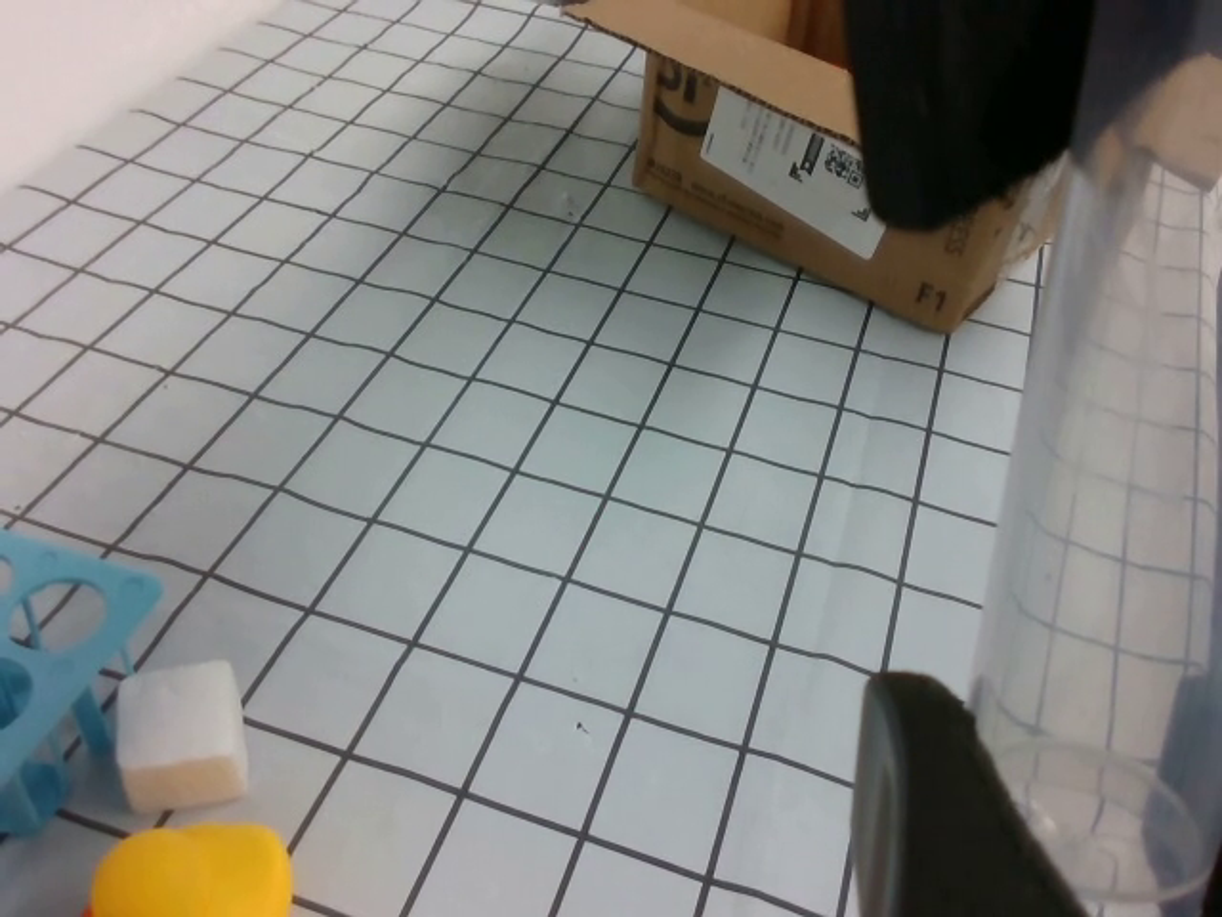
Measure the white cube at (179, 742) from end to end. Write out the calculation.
True size ≈ 4.2 cm
Edge pixels: (170, 667), (187, 807)
Apparent size = √((187 - 170)² + (807 - 667)²) = 141 px
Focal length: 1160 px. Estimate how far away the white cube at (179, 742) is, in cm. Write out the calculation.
Depth = focal length · true size / apparent size = 1160 · 4.2 / 141 = 34.6 cm
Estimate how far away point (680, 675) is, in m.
0.408
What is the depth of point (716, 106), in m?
0.579
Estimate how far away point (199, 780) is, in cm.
33.6
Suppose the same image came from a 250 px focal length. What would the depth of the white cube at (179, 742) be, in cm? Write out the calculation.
Depth = focal length · true size / apparent size = 250 · 4.2 / 141 = 7.4 cm
